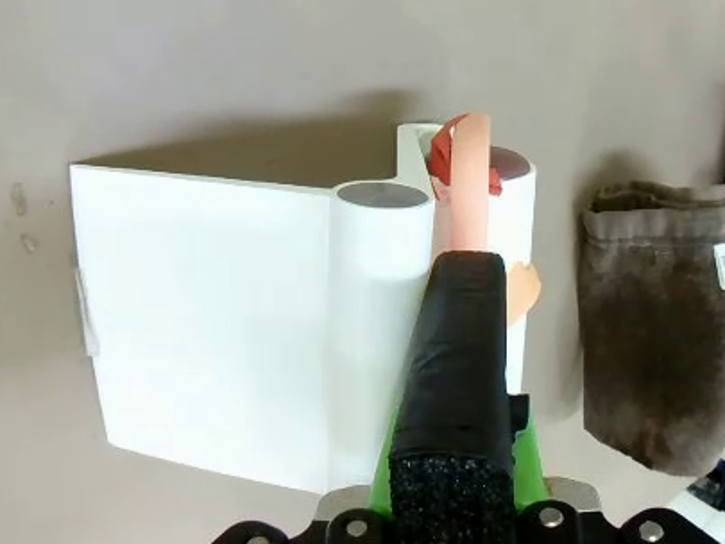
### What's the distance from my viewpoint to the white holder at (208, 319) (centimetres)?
It's roughly 18.6 cm from the lens.

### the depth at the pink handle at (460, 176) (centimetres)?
Looks like 18.0 cm.

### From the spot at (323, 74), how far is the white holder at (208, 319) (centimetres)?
That's roughly 9.5 cm.

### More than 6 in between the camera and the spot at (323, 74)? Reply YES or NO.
YES

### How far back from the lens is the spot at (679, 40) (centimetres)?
Roughly 33.8 cm.

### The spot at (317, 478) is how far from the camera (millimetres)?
Somewhere near 197 mm.

